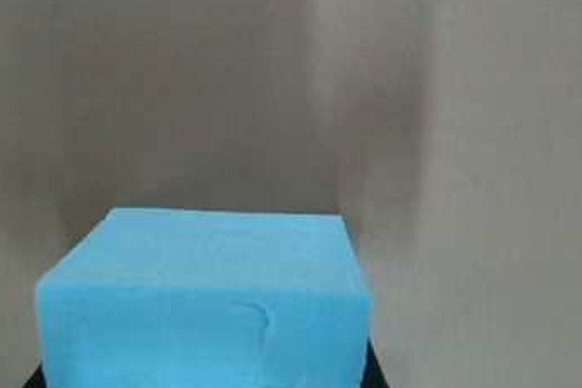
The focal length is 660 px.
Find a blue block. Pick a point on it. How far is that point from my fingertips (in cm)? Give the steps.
Where the fingertips would meet: at (216, 380), depth ≈ 16.4 cm
Blue block: at (205, 336), depth ≈ 12.6 cm
Forward = object depth − fingertip depth = 12.6 − 16.4 = -3.8 cm
Right of the fingertips ≈ 0.0 cm
Down from the fingertips ≈ -2.3 cm
Distance = √(forward² + right² + down²) = √((-3.8)² + 0.0² + (-2.3)²) = 4.4 cm
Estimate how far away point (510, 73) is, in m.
0.168
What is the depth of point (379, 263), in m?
0.177
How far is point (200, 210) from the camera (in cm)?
17.3
